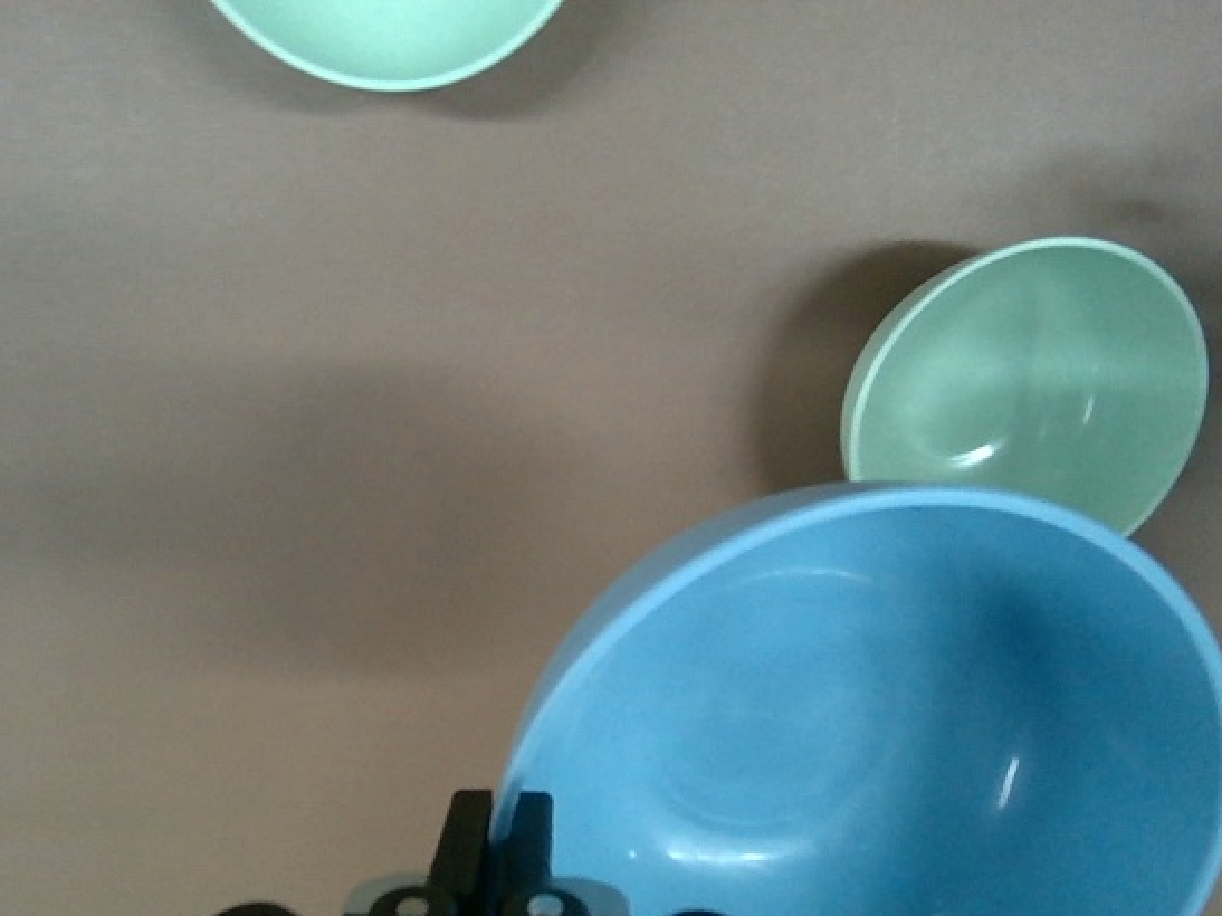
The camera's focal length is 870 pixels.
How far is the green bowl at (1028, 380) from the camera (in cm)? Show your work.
Actual span ≈ 13.1 cm
Edge pixels: (870, 339), (1206, 406)
Apparent span = √((1206 - 870)² + (406 - 339)²) = 343 px
Depth = focal length · actual span / apparent span = 870 · 13.1 / 343 = 33.2 cm
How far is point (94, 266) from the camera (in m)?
0.331
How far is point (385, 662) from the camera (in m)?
0.401
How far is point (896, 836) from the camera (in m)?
0.188
